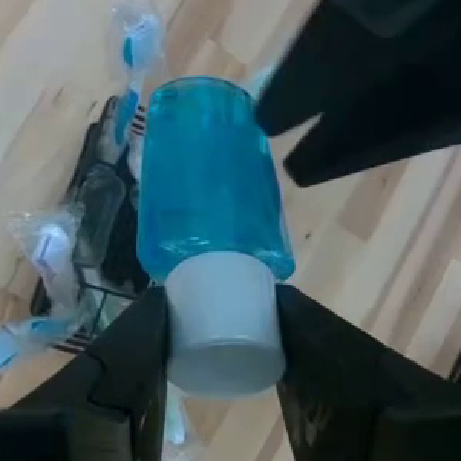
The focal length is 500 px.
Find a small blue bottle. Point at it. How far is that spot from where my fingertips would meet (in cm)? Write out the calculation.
Where the fingertips would meet: at (222, 307), depth ~ 11.0 cm
Small blue bottle: at (215, 251), depth ~ 9.8 cm
Forward = object depth - fingertip depth = 9.8 - 11.0 = -1.2 cm
Right of the fingertips ~ -0.2 cm
Down from the fingertips ~ -1.3 cm
Straight-line distance = sqrt(forward**2 + right**2 + down**2) = sqrt((-1.2)**2 + (-0.2)**2 + (-1.3)**2) = 1.8 cm
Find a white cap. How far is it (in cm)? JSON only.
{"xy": [225, 339], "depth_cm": 8.5}
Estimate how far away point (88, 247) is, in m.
0.302
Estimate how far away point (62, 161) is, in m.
0.389
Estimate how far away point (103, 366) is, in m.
0.068
